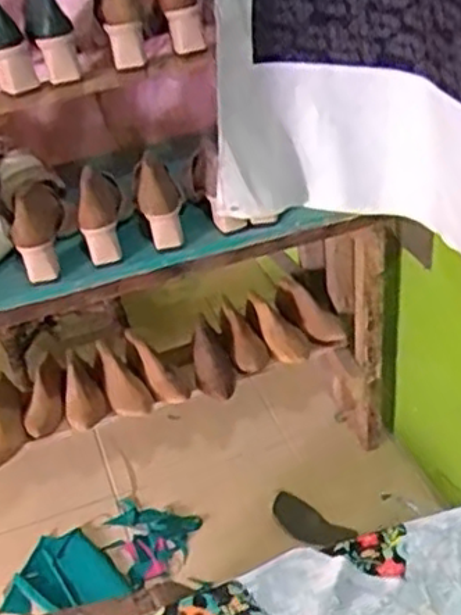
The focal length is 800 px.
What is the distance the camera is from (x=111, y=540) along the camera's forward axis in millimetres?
1571

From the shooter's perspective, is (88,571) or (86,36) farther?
(88,571)

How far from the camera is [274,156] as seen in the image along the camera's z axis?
132.5cm

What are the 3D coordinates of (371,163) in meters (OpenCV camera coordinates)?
(0.226, -0.224, 1.323)

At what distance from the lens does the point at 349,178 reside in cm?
133.7

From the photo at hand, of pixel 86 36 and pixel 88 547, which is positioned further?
pixel 88 547

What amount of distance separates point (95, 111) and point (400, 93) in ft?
1.874

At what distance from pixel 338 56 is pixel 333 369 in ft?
2.182

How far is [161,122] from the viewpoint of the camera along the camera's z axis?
1649 millimetres

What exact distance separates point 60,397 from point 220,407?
0.384 meters

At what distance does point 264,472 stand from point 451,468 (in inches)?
15.52

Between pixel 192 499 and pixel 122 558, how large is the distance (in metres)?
0.194

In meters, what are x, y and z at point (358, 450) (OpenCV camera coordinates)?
(0.277, 0.308, 1.695)

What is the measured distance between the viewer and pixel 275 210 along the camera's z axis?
1316 mm

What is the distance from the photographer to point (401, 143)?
1.303 meters

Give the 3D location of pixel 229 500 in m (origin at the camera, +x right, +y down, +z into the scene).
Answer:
(-0.002, 0.405, 1.651)

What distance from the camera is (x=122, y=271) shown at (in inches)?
51.42

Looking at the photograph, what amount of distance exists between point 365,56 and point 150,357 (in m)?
0.687

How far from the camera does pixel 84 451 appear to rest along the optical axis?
1.708m

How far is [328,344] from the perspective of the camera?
1.614 meters
